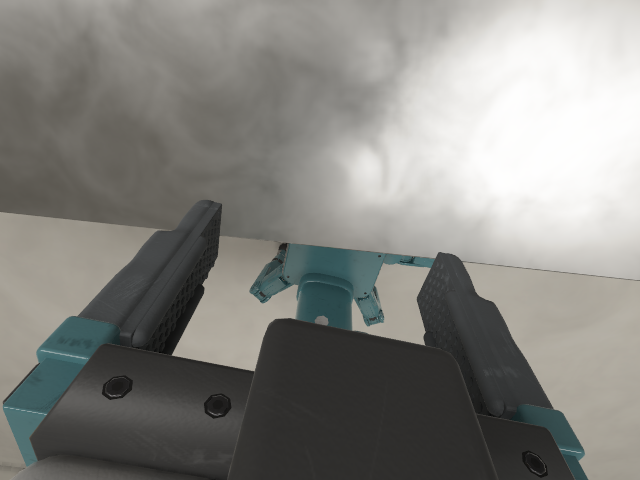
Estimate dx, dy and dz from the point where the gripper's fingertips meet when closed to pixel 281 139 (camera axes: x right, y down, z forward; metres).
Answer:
(-0.031, -0.081, 0.104)

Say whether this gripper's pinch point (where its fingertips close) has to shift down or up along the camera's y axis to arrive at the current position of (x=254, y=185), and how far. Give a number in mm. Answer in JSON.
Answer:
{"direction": "up", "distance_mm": 50}

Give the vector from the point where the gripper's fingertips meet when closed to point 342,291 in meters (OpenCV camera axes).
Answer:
(0.062, 0.142, 0.854)

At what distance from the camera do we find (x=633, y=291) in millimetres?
1339

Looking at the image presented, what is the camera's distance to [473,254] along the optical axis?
304 millimetres

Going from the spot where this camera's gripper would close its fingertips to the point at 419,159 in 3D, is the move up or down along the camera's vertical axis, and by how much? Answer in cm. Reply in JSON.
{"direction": "up", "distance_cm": 6.6}

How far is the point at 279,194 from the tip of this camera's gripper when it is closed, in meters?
0.139

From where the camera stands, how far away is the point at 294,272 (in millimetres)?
1050

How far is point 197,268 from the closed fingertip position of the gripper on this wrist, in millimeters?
56

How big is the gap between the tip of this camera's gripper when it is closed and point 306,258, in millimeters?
866

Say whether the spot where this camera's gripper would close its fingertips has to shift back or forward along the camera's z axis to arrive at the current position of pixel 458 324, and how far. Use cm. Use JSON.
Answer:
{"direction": "back", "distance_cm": 4.0}

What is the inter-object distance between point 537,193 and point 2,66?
0.400 metres

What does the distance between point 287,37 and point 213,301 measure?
1.381 metres

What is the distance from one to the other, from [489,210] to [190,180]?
24.1 centimetres

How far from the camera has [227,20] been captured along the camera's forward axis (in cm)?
22.5

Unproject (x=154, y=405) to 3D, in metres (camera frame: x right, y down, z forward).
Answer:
(-0.029, 0.029, 0.061)

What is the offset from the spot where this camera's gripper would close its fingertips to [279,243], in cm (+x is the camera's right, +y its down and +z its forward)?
(-15.4, 0.7, 115.8)

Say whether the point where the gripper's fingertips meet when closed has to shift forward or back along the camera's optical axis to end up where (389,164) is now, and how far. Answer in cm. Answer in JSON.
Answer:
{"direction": "forward", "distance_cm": 10.9}

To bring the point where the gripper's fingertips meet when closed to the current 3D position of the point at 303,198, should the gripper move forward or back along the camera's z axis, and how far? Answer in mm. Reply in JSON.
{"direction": "forward", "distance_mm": 128}

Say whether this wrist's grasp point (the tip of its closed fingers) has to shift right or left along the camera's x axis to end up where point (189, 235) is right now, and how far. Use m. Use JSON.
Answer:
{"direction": "left", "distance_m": 0.048}
